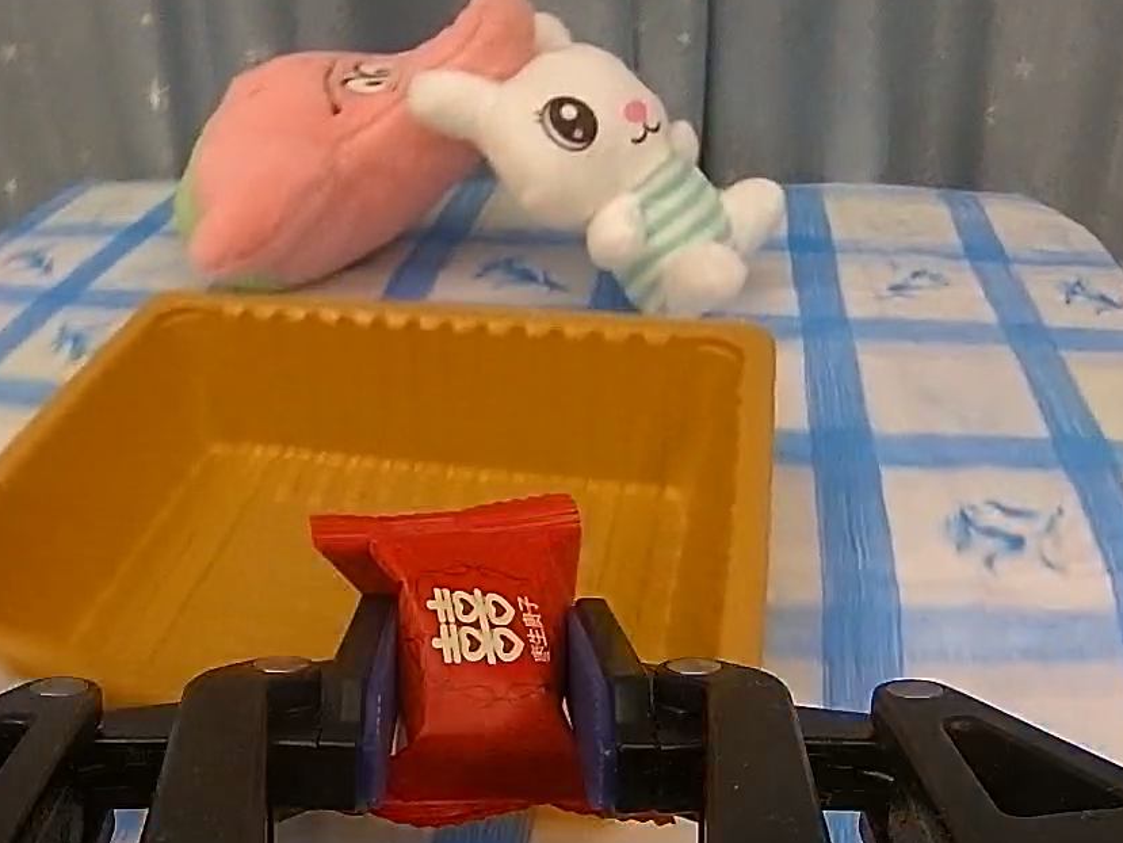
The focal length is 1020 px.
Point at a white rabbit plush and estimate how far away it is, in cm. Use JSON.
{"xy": [587, 148], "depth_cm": 48.0}
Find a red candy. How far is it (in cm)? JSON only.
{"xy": [481, 582], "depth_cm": 13.7}
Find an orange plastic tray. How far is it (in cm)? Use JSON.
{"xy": [134, 545], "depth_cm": 39.6}
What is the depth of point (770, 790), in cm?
7.3
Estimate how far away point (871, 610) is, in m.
0.340
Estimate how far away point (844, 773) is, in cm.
8.6
